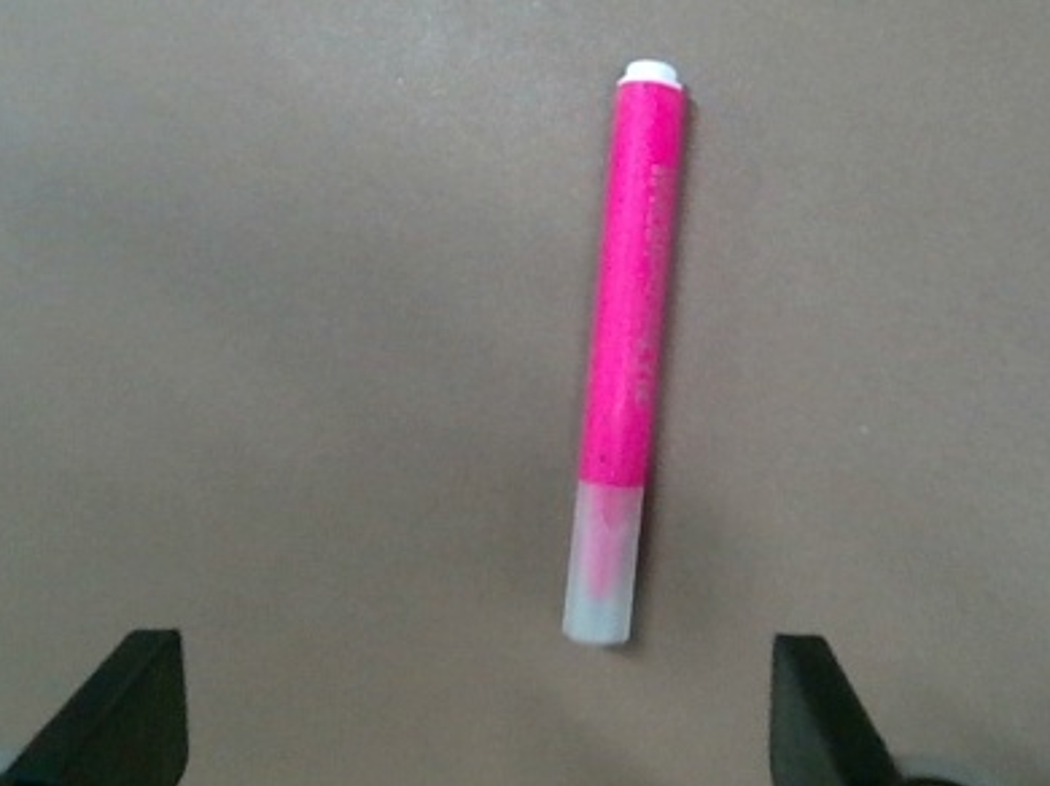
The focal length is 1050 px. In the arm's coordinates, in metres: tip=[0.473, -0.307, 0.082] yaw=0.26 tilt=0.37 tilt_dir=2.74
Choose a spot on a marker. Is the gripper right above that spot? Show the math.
Marker: pixel (647, 149)
Where the gripper would land: (600, 622)
Error right in the picture ≈ 0.016 m
Error up in the picture ≈ 0.107 m
Picture right, in the arm's axes = (cos(yaw), sin(yaw)) = (cos(0.26), sin(0.26)) = (0.966, 0.257)
Picture up, in the arm's axes = (-sin(yaw), cos(yaw)) = (-0.257, 0.966)
Move = error right * picture right + error up * picture up = 0.016 * (0.966, 0.257) + 0.107 * (-0.257, 0.966) = (-0.012, 0.107) m
Target = tip + move = (0.473, -0.307) + (-0.012, 0.107) = (0.461, -0.200) m
Length of the move = sqrt((-0.012)^2 + 0.107^2) = 0.108 m
Lined up (within 0.02 m)? 0.108 >= 0.02, so no
